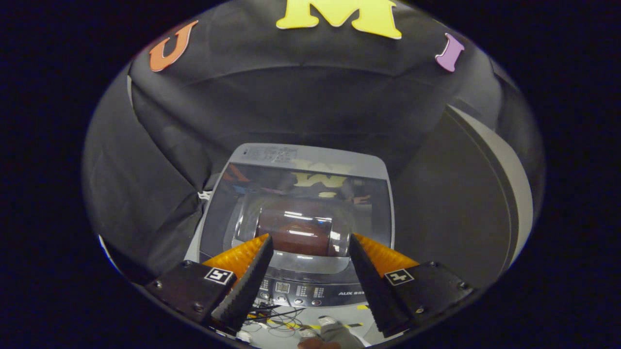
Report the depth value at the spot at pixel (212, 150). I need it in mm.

742 millimetres.

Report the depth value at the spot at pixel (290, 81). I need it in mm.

418 millimetres.

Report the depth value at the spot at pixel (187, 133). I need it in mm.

598 millimetres.

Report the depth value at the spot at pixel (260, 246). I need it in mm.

123 millimetres.

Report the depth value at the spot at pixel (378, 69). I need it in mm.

351 millimetres.

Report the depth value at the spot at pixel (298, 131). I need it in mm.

636 millimetres.

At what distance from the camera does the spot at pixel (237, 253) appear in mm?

102 millimetres.

